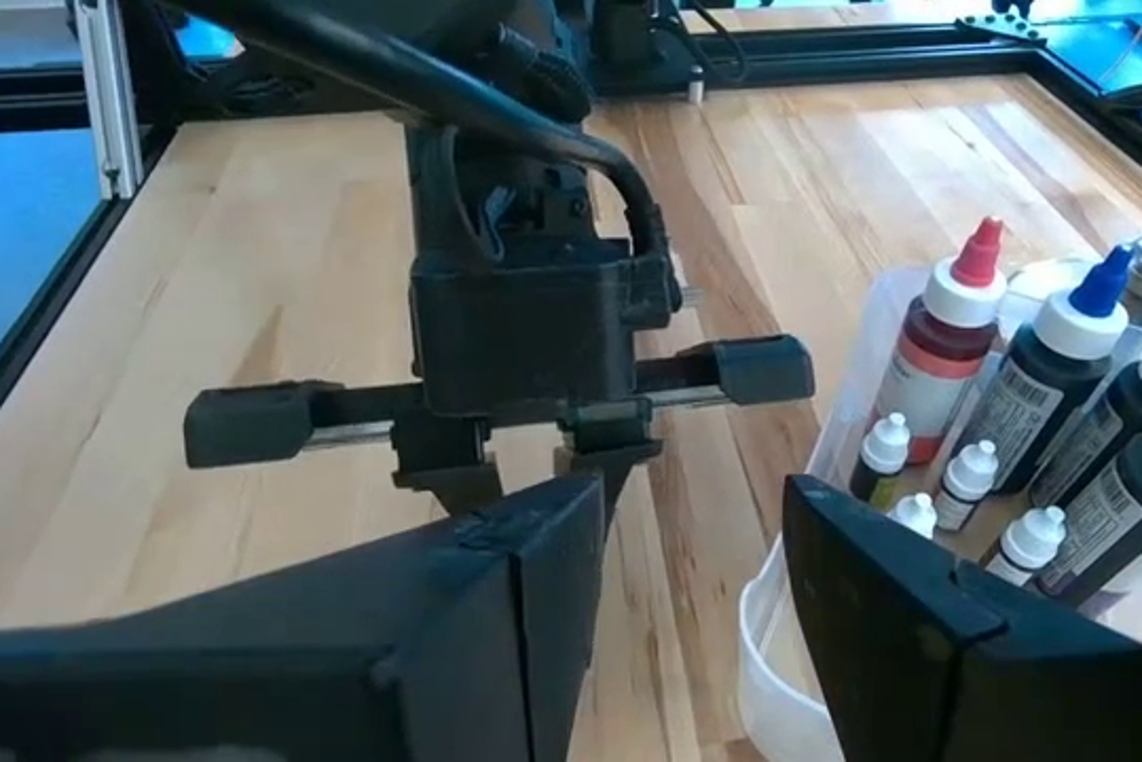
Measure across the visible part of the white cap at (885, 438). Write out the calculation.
Real size: about 2.3 cm
Endpoints: (885, 418), (885, 473)
Apparent size = 473 - 418 = 55 px
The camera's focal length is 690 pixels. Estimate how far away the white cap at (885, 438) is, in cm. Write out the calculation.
Distance from the camera = focal length * real size / apparent size = 690 * 2.3 / 55 = 28.9 cm
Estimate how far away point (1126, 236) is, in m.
0.440
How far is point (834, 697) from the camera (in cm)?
8.6
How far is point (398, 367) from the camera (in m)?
0.358
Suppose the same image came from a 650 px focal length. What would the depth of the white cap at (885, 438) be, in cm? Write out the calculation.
Distance from the camera = focal length * real size / apparent size = 650 * 2.3 / 55 = 27.2 cm
